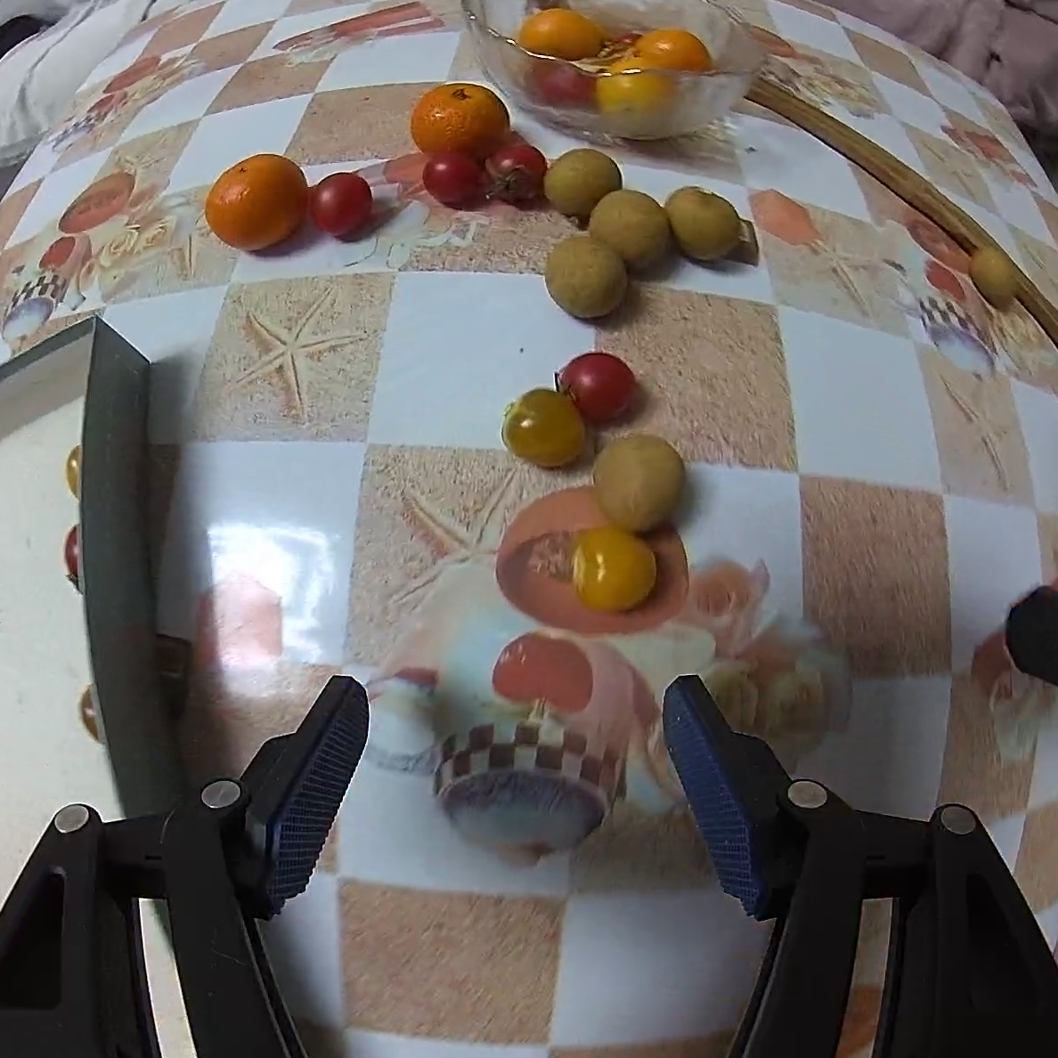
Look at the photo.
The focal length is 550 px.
1. How wide does the hand have to open to take the yellow cherry tomato seen at (616, 570)? (Unit: cm) Format: JSON
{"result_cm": 2.1}
2. In this picture, how far from the camera is the yellow cherry tomato seen at (616, 570)? (Unit: cm) Format: JSON
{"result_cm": 13.2}
